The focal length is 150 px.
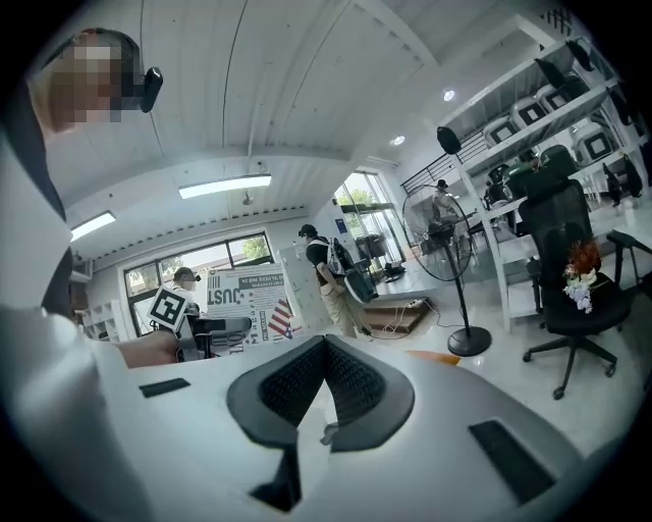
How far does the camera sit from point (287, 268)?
3098 millimetres

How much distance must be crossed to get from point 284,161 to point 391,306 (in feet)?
9.581

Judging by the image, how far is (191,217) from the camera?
2446 mm

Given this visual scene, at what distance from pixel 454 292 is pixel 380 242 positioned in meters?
3.004

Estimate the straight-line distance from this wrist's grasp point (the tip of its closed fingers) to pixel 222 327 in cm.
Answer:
23.5

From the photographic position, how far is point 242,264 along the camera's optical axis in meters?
3.460

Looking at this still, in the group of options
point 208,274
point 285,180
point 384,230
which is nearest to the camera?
point 208,274

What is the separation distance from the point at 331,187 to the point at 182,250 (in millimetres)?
3677

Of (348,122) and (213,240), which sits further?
(213,240)

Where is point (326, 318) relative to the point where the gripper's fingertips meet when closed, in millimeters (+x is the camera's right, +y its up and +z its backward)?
(96, -1216, -3095)

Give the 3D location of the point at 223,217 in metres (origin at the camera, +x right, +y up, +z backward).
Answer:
(-2.194, 0.943, -3.010)

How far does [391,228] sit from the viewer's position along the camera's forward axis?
244.80 inches

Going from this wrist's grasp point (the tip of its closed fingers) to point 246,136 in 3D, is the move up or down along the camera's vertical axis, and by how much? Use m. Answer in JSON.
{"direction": "up", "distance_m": 1.579}

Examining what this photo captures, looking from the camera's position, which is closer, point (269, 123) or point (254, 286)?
point (254, 286)

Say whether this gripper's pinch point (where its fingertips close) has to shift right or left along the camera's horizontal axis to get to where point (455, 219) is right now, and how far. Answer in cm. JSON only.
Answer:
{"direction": "right", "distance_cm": 103.7}

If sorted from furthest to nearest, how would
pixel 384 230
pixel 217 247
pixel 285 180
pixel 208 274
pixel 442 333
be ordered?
pixel 384 230, pixel 217 247, pixel 285 180, pixel 442 333, pixel 208 274

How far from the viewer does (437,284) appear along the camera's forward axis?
1.987 metres

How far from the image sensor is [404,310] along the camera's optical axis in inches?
80.22

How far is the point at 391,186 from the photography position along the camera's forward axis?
6.804m

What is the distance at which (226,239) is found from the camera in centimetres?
336.2

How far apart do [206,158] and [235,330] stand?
208.2cm

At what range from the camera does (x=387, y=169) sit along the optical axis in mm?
7117

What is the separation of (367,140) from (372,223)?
3.960 meters

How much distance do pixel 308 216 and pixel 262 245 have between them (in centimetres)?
149.1

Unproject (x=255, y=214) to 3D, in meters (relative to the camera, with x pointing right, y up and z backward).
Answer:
(-1.626, 1.101, -3.466)

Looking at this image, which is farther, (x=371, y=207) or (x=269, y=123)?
(x=371, y=207)

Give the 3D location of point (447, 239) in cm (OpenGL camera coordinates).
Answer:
(98.8, 16.5, -100.8)
